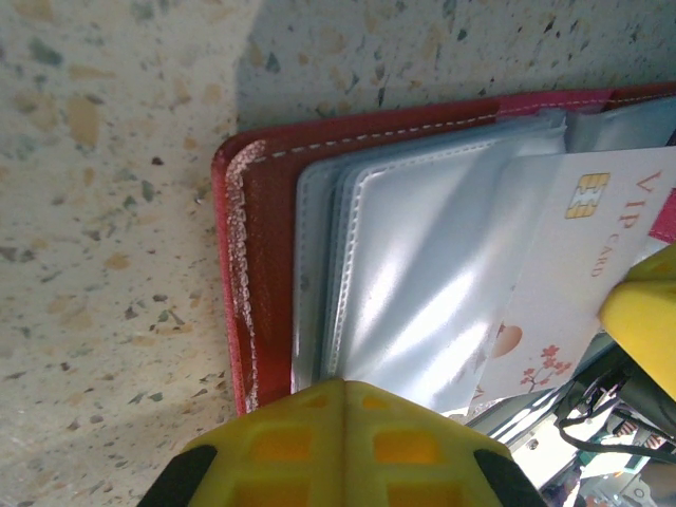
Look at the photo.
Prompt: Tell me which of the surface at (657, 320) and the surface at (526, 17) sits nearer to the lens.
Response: the surface at (526, 17)

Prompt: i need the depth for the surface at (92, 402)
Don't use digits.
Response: seven centimetres

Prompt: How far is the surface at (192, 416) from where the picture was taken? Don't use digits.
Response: eight centimetres

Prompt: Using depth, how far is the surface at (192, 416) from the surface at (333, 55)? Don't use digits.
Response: seven centimetres

